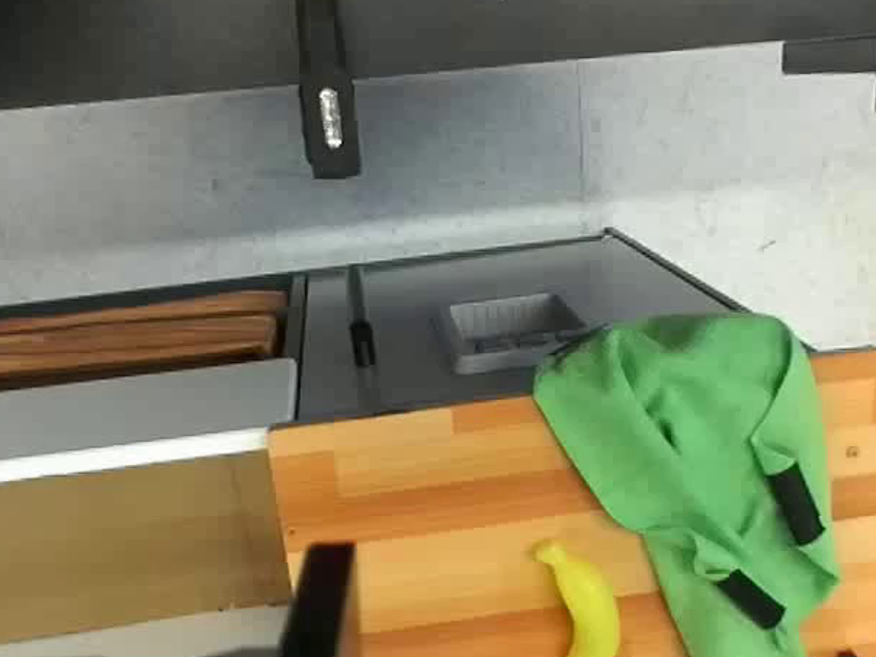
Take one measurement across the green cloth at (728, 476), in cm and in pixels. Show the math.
Physical size ≈ 19.8 cm
Edges: (640, 322), (807, 615)
Size in pixels = sqrt((807 - 640)^2 + (615 - 322)^2) = 337 px
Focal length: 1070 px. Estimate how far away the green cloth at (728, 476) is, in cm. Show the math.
Distance from the camera = focal length * physical size / size in pixels = 1070 * 19.8 / 337 = 62.9 cm
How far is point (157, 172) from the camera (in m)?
1.08
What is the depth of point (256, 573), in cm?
73.9
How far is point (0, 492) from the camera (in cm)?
68.4
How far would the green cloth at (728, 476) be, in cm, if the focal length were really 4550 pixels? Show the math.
Distance from the camera = focal length * physical size / size in pixels = 4550 * 19.8 / 337 = 267.3 cm
